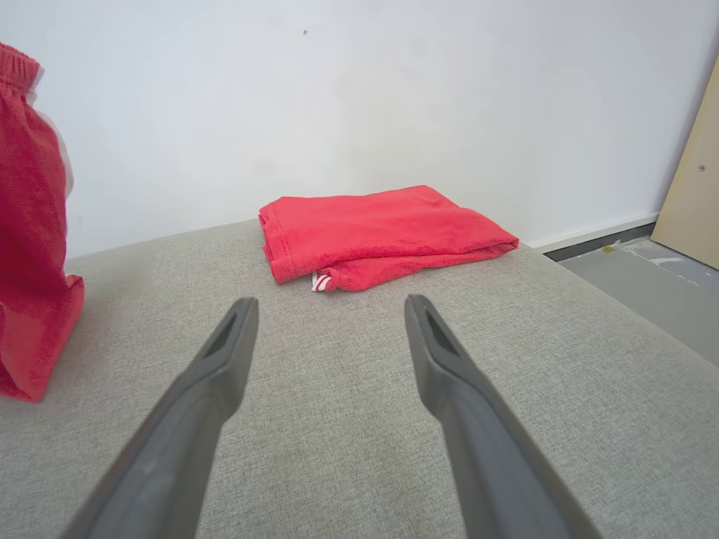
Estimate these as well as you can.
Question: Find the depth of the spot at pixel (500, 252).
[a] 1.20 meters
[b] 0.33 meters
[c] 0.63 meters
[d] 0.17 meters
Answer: [b]

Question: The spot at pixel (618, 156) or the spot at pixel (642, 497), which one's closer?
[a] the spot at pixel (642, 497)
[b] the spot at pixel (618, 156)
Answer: [a]

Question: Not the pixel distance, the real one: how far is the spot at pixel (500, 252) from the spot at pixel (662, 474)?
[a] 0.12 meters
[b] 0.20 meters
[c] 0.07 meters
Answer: [b]

